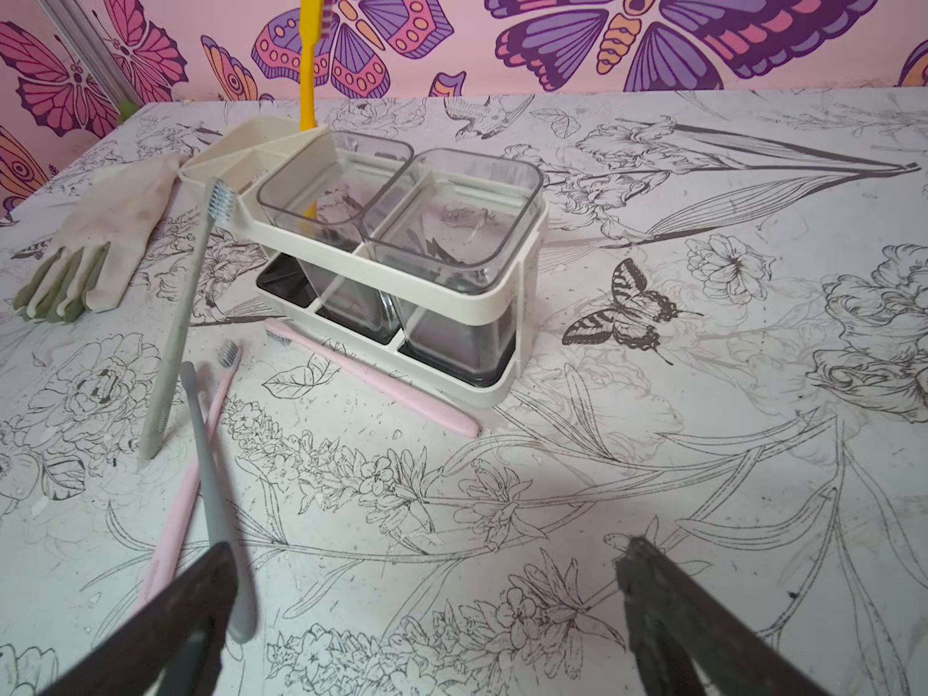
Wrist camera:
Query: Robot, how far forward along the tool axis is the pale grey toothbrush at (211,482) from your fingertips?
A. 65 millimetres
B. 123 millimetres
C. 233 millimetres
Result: B
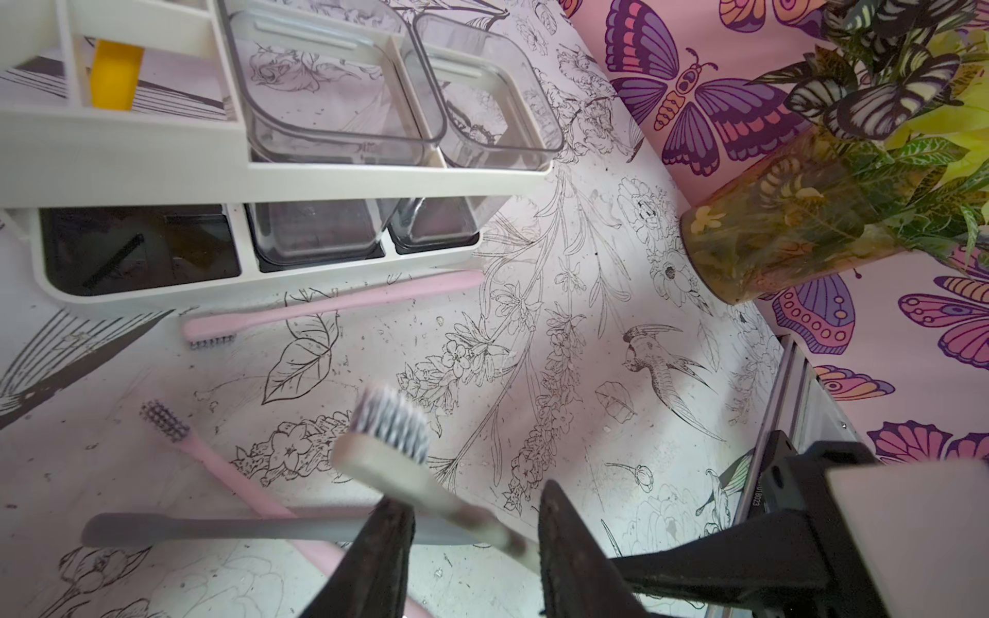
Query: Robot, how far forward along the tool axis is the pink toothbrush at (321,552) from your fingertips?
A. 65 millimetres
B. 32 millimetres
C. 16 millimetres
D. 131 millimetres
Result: B
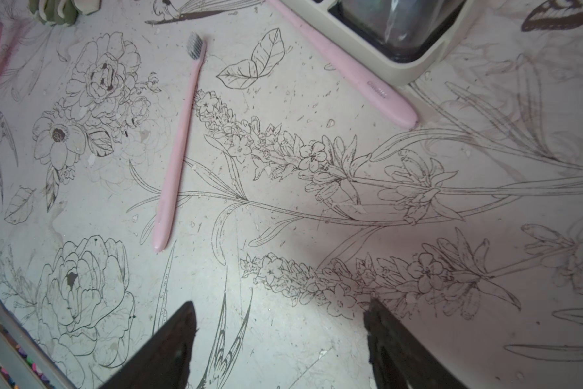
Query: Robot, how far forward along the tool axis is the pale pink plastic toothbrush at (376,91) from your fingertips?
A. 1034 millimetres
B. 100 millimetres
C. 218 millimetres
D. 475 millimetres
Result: B
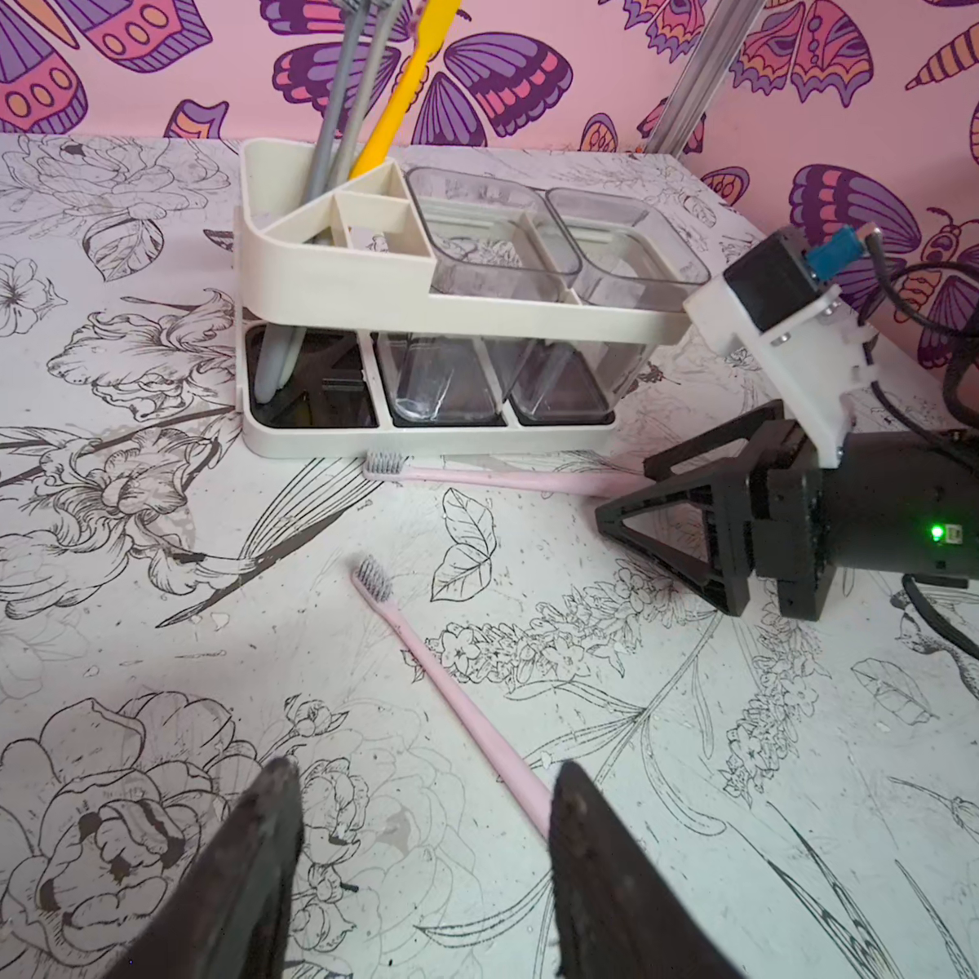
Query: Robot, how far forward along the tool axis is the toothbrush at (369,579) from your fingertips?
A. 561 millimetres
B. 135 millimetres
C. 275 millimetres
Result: B
